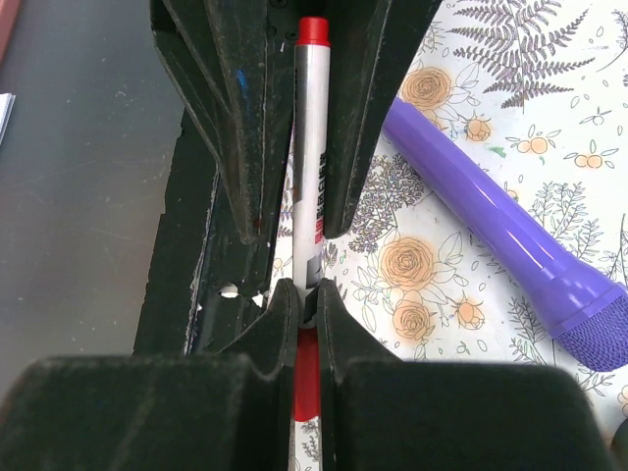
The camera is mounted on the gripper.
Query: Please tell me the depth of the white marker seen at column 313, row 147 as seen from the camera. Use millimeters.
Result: 120 mm.
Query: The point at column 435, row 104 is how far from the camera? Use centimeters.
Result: It's about 31.0 cm away.
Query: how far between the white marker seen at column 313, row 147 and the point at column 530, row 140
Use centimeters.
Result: roughly 23.0 cm
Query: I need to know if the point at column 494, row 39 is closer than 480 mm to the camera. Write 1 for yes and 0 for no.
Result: 1
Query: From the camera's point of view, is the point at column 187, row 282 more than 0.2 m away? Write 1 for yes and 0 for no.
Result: 1
